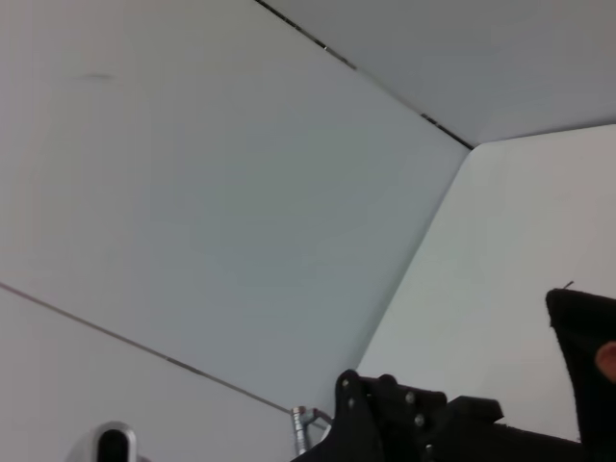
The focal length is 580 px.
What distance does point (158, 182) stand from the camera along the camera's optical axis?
63.6cm

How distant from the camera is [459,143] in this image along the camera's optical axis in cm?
77.7

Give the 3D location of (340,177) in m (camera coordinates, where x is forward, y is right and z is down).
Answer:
(0.718, 0.032, -0.068)

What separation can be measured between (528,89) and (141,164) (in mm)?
406

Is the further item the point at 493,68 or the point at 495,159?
the point at 495,159

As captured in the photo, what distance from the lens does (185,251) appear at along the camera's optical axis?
2.144 ft

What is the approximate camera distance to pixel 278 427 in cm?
70.8

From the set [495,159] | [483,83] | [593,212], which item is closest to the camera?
[593,212]

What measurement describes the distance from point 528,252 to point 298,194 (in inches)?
10.55

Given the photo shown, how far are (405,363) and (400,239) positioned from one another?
0.169 meters

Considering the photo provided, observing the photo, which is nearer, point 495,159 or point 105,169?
point 105,169

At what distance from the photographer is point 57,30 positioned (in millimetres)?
588

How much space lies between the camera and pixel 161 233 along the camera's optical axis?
64.2 cm

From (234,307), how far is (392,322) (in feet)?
0.653

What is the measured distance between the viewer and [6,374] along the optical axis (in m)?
0.595

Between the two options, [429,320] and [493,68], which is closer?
[493,68]

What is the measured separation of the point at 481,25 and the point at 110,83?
37.2 cm

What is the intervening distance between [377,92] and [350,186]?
0.394 ft

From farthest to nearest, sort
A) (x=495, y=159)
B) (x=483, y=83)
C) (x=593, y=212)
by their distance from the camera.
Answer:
(x=495, y=159) → (x=483, y=83) → (x=593, y=212)

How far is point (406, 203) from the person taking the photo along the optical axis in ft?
2.482

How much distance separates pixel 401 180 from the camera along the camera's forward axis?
29.56 inches

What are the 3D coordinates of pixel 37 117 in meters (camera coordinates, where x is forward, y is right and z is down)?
(0.589, -0.278, -0.115)

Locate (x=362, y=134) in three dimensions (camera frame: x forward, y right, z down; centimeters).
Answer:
(72.2, 5.9, -12.2)
